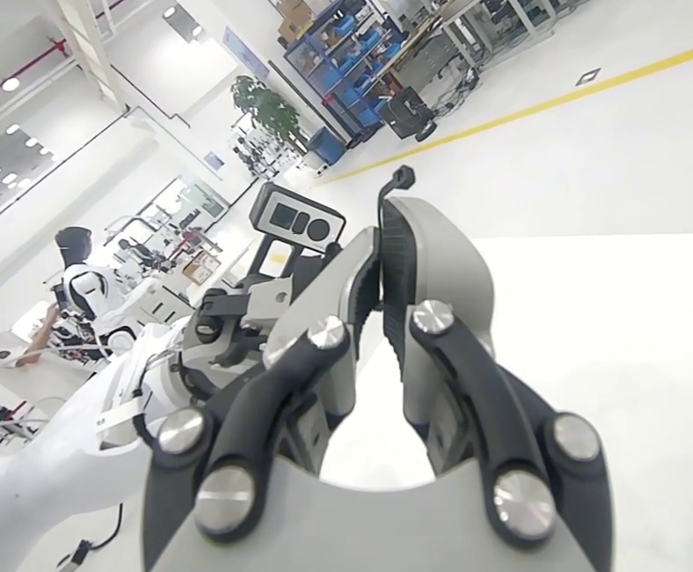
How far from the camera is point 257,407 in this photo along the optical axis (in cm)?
7.7

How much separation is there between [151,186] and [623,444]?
278.00 inches

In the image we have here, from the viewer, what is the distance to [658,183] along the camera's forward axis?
127.5cm

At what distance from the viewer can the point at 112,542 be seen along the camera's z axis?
2.709 metres

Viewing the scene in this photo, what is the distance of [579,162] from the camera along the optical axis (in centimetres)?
165.5

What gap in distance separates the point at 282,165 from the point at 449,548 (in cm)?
643.9

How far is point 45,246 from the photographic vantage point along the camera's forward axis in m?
6.101

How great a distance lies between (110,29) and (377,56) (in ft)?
14.524

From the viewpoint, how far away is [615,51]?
196.8cm

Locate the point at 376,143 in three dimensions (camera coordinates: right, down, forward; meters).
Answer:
(0.375, -1.705, 4.429)

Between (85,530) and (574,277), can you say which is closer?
(574,277)

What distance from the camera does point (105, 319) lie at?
260.8cm

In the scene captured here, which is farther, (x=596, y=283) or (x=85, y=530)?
(x=85, y=530)

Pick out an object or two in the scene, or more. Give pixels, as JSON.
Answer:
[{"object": "zip tie", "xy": [403, 174]}]

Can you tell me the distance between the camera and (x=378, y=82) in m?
4.028

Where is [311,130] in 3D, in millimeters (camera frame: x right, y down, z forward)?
(-454, -2140, 5120)

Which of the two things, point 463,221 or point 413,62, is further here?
point 413,62

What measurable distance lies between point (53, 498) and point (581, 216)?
1.660 metres
